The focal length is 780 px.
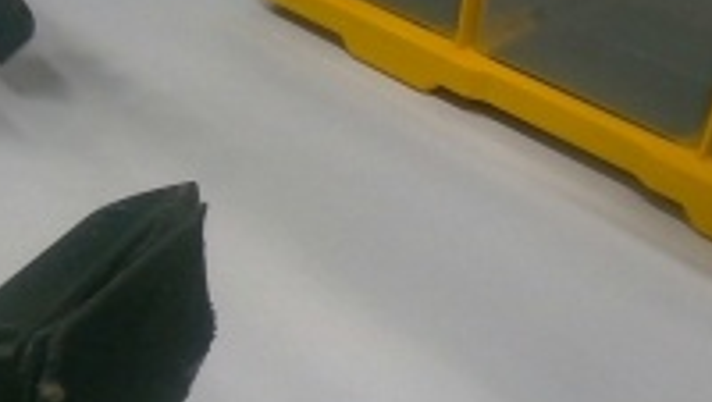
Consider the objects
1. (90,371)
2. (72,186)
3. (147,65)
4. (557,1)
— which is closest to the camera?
(90,371)

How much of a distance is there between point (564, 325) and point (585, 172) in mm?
97

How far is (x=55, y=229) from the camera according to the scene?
27.0 centimetres

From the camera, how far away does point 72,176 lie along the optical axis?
0.30m

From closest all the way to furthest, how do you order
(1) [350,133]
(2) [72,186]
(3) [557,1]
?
(2) [72,186] < (3) [557,1] < (1) [350,133]

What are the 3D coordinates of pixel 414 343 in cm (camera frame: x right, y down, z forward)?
(1.9, 4.4, 23.8)

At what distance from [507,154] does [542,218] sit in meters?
0.04

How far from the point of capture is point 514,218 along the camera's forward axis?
0.29 metres

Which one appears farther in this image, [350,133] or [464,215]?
[350,133]

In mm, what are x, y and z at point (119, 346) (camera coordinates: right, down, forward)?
(-22, 14, 76)

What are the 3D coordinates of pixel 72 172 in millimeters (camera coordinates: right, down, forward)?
(-103, -11, 300)

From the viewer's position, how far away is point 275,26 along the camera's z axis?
41.7 centimetres

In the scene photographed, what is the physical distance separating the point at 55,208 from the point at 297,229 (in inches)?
3.27

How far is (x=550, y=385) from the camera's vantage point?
22.6 cm

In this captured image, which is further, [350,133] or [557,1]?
[350,133]

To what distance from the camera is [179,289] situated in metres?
0.09

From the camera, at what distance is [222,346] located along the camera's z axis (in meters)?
0.23

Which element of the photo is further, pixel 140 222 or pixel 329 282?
pixel 329 282

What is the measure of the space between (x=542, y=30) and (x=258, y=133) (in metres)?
0.13

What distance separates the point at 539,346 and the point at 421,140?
0.12 metres

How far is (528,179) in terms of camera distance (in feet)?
1.03

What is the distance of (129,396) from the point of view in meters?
0.08

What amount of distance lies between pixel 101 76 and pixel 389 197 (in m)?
0.15
